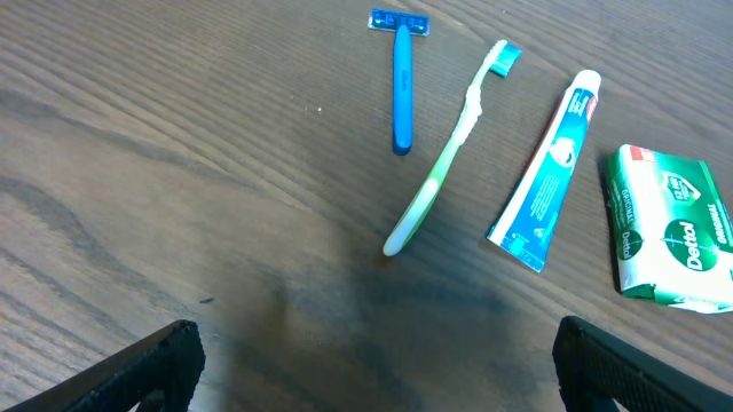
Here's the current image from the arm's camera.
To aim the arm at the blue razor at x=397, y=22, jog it 20 mm right and 74 mm up.
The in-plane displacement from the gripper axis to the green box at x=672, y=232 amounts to 154 mm right and 21 mm down.
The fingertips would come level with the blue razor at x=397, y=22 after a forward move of 215 mm.
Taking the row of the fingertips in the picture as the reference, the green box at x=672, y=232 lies above it.
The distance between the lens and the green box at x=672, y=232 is 186 mm.
